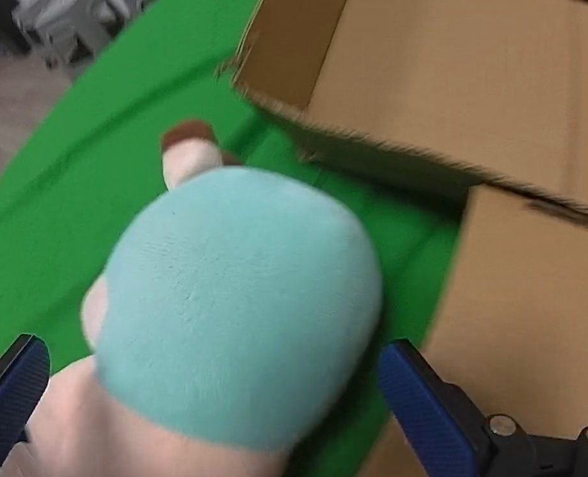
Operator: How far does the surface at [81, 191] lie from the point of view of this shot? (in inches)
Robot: 11.1 inches
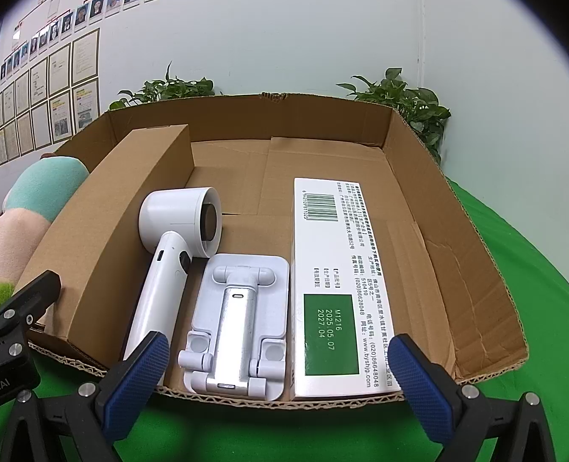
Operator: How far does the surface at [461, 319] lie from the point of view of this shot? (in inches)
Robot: 6.3 inches
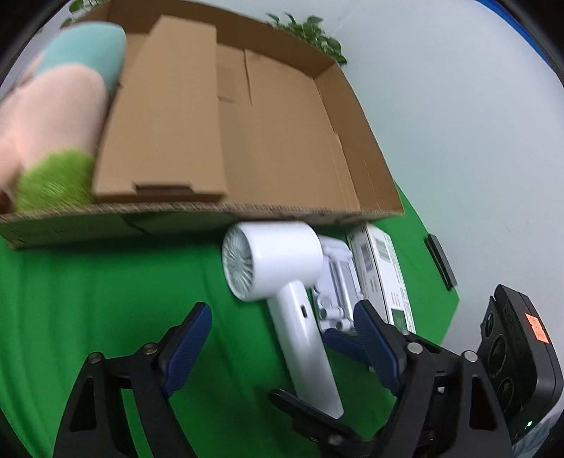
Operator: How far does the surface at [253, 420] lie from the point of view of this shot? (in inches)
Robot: 4.9 inches
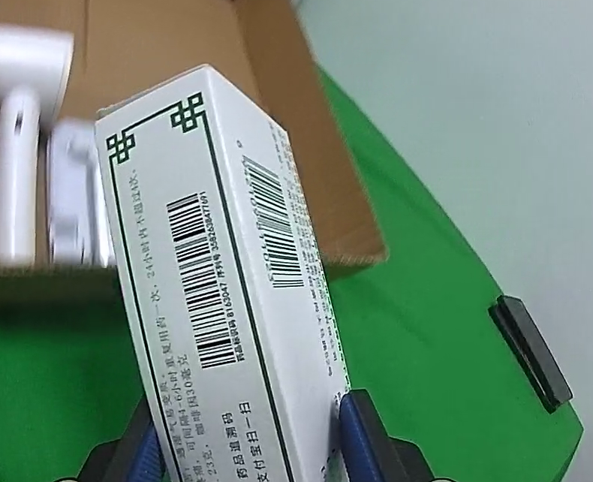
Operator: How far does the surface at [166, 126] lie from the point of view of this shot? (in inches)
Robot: 4.2 inches
